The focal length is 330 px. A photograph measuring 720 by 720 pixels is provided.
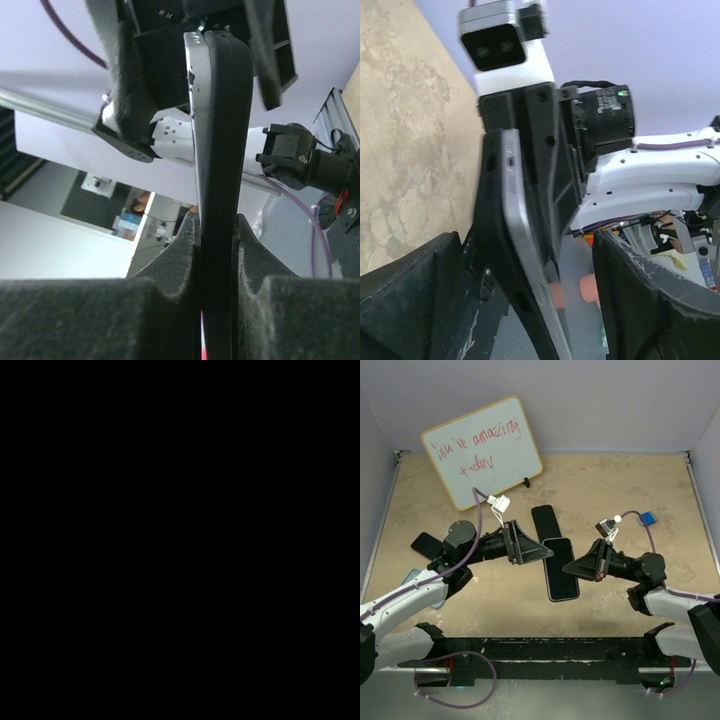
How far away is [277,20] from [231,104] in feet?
0.470

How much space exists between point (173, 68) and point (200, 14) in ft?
0.121

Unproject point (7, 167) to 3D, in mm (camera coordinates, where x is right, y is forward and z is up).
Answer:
(-1727, 3533, 123)

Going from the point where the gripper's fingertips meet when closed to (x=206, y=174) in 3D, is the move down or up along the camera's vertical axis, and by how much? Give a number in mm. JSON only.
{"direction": "up", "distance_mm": 19}

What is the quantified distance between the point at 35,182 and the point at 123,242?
1242 mm

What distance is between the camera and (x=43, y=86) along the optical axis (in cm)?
88.1

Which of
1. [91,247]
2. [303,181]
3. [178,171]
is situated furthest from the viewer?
[91,247]

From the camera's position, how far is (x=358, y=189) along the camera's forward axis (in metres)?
0.449

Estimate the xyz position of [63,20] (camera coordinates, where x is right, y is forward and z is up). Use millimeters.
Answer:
(-251, 748, 347)

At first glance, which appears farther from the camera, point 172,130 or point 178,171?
point 178,171

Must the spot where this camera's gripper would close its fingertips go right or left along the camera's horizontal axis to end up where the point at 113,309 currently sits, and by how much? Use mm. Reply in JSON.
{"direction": "left", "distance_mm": 24}

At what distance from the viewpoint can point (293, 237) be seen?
2.199 feet

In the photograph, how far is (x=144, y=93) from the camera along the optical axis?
200 mm

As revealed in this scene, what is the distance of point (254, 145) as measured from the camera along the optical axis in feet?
1.618

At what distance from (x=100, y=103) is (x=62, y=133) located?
345mm

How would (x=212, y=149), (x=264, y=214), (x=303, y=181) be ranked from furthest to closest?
(x=264, y=214) → (x=303, y=181) → (x=212, y=149)

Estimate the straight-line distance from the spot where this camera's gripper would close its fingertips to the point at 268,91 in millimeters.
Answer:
62

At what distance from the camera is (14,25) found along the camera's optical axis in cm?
78.7

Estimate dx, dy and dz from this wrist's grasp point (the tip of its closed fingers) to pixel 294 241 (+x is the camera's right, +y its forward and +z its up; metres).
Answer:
(0.223, 0.509, -0.111)

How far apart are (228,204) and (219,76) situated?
0.035m

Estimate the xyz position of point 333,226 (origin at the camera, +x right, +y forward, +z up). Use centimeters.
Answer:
(24.9, 50.1, -7.6)

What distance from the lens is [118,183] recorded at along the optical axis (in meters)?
1.373

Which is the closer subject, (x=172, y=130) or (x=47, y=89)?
(x=172, y=130)

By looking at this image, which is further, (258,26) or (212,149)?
(258,26)

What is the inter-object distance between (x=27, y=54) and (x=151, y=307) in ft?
3.046

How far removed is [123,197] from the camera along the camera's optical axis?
53.78 inches

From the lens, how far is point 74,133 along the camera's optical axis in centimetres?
113.0
